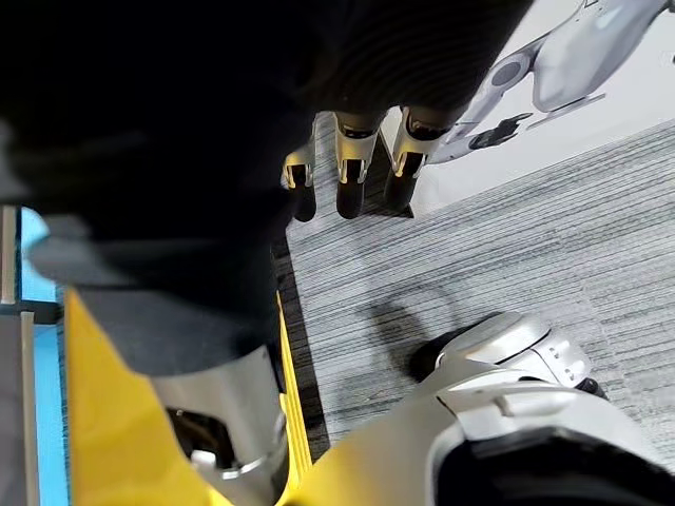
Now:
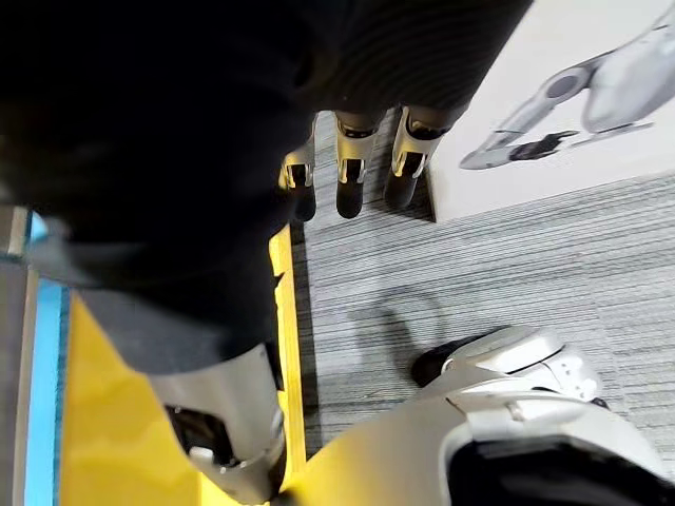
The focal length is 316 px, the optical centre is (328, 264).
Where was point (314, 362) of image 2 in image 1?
[313, 371]
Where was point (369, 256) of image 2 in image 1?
[353, 259]
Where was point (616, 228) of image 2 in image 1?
[587, 199]
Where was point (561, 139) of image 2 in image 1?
[518, 122]
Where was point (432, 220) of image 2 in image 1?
[410, 216]
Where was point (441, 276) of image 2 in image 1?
[425, 270]
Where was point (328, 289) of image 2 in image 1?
[318, 297]
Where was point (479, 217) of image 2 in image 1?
[453, 207]
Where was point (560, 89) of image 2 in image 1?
[505, 76]
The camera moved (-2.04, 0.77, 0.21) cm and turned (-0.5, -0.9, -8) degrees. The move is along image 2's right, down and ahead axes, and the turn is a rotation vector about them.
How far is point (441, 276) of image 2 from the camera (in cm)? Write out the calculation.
Match in image 1: (425, 270)
Lens distortion: small
Without the rotation = (425, 270) rotated by (0.5, 0.9, 8) degrees = (429, 281)
Parallax in x = 429 - 441 = -12 px
Pixels from centre = 429 - 328 = 101 px
Depth = (focal length * move right - pixels from centre * move ahead) / parallax = (316 * (-2.04) - 101 * 0.21) / (-12) = (-644.64 - 21.21) / (-12) = -665.85 / (-12) = 55.5 cm
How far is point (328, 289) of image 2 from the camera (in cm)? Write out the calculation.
Match in image 1: (318, 297)
Lens distortion: small
Without the rotation = (318, 297) rotated by (0.5, 0.9, 8) degrees = (319, 293)
Parallax in x = 319 - 328 = -9 px, too small to triangulate
Depth: about 62.5 cm
